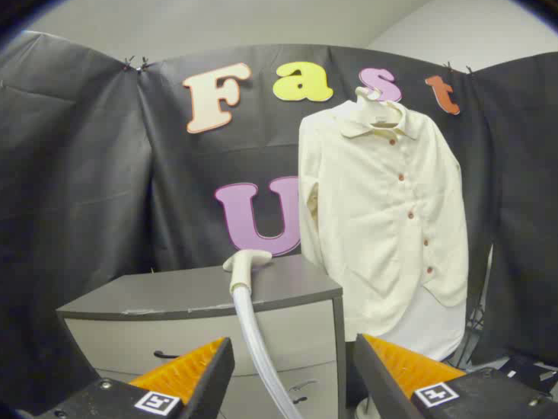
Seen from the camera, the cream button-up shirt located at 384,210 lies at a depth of 577 mm.
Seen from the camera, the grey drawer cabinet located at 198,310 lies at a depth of 357 mm.
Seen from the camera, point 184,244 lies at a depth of 862 mm.
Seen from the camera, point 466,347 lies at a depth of 943 mm.
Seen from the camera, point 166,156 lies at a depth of 848 mm.
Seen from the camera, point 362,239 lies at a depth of 559 mm.
